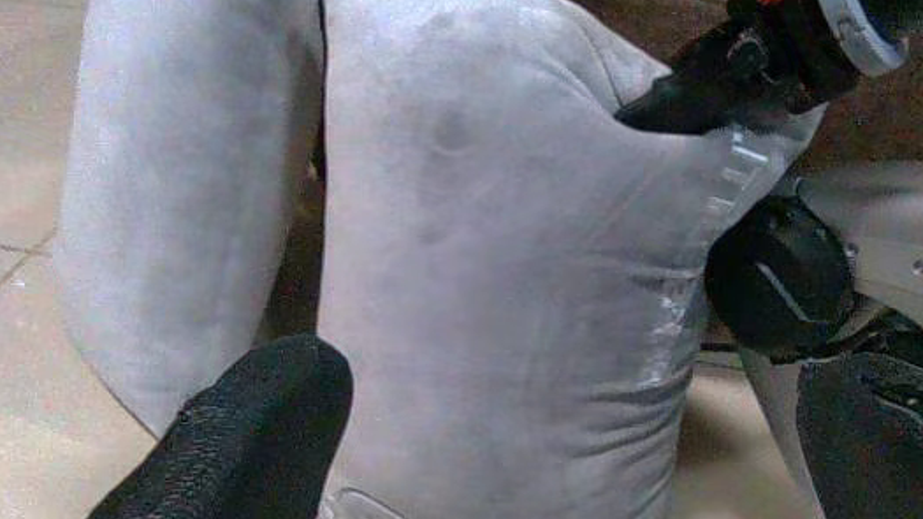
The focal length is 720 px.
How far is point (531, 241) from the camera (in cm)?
36.5
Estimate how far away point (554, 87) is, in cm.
34.8
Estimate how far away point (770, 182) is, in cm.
34.9
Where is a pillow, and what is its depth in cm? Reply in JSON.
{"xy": [196, 118], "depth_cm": 47.6}
